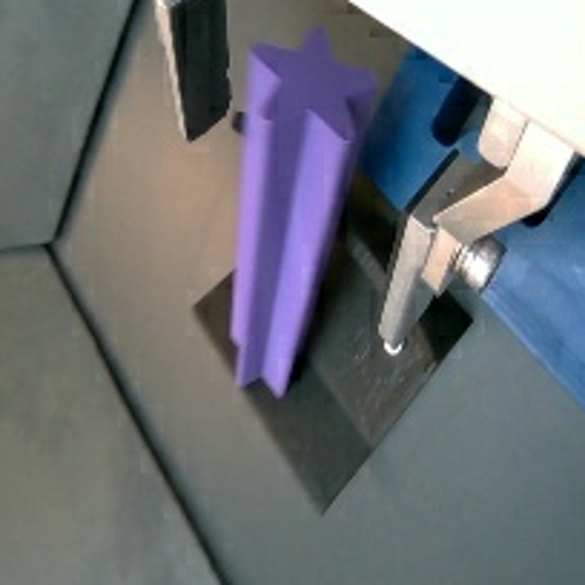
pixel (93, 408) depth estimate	35.9 cm
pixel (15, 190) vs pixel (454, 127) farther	Pixel (15, 190)
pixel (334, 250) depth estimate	25.8 cm
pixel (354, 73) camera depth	14.8 cm
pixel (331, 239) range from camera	17.3 cm
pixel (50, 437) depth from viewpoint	35.1 cm
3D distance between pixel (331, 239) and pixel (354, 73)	4.6 cm
